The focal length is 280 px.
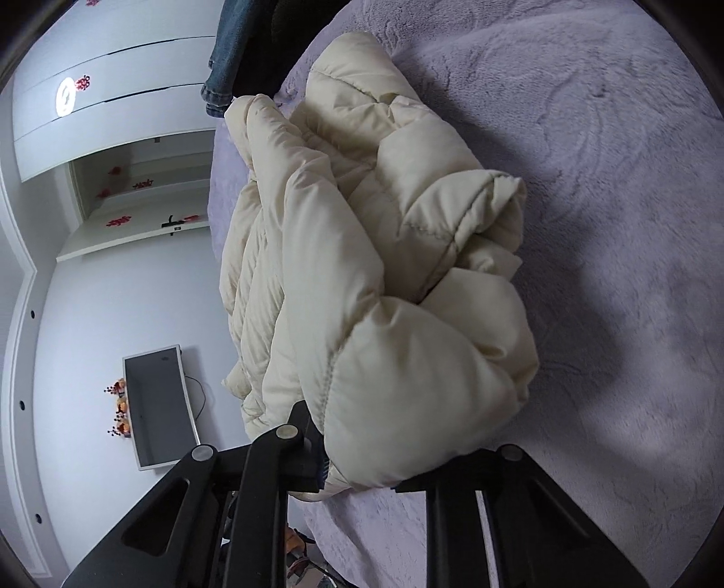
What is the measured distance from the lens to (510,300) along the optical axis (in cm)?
6.2

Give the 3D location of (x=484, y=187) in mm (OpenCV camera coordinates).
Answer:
(34, -32, 63)

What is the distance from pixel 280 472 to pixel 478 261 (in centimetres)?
7.6

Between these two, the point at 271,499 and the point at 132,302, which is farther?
the point at 132,302

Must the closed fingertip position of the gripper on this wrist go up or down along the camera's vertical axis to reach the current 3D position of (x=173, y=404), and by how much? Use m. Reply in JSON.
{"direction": "down", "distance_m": 0.476}

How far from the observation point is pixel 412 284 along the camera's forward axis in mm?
71

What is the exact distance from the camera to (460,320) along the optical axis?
63 millimetres

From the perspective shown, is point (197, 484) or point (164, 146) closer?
point (197, 484)

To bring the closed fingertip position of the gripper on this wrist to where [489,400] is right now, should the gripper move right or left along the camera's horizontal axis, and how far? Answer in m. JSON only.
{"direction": "right", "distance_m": 0.028}

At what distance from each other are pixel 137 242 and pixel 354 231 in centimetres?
245.8

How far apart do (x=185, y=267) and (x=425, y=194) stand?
2.152m

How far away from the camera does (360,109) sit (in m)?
0.098

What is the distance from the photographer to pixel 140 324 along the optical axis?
55.56 inches

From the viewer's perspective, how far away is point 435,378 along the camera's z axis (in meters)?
0.054

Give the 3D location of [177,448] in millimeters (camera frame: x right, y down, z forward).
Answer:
(-906, 707, 1088)

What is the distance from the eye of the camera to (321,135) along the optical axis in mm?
119

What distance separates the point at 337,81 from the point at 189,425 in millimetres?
1562

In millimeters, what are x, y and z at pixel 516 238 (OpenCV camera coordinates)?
(46, -20, 67)

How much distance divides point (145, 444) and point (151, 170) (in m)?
3.324

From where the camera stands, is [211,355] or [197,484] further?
[211,355]

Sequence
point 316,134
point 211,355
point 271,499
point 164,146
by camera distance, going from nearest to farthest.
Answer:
1. point 271,499
2. point 316,134
3. point 211,355
4. point 164,146

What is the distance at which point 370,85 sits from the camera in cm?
9.3

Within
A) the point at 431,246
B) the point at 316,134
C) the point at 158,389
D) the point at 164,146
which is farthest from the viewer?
the point at 164,146

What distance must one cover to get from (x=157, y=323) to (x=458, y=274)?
1910mm

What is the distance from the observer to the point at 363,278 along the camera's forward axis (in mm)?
59

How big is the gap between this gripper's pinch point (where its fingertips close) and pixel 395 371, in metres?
0.078

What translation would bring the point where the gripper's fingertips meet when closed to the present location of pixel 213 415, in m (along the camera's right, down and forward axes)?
(-0.778, 0.548, 1.193)
